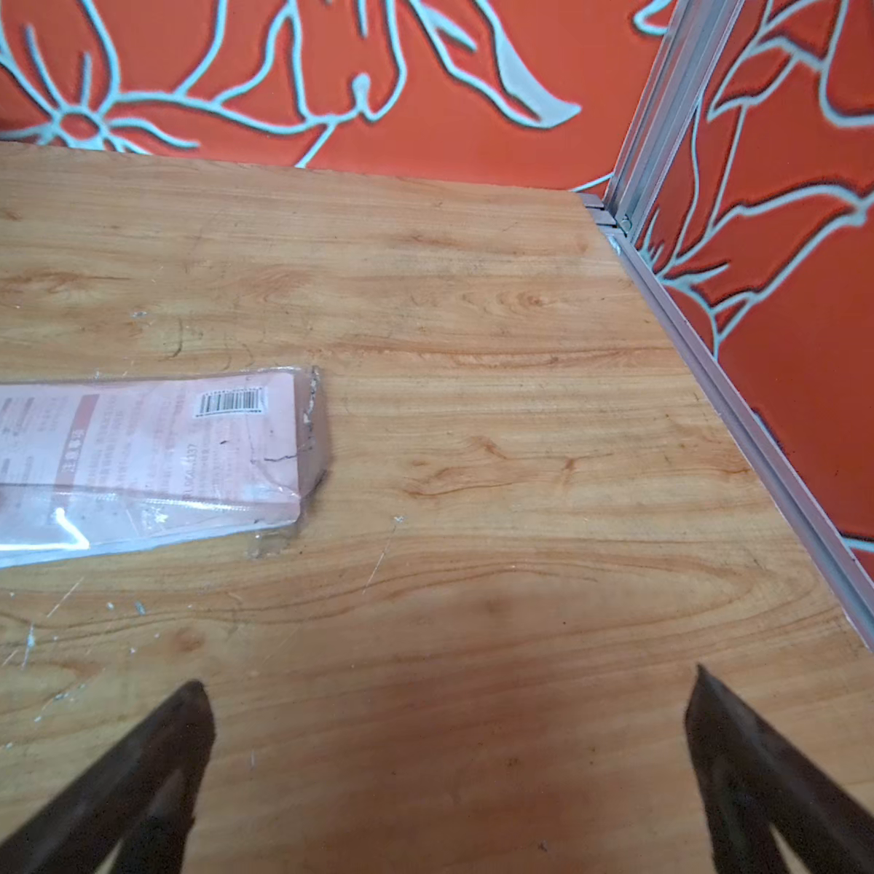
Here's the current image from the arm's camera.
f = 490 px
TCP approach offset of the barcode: 13.8 cm.
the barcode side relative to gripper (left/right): Left.
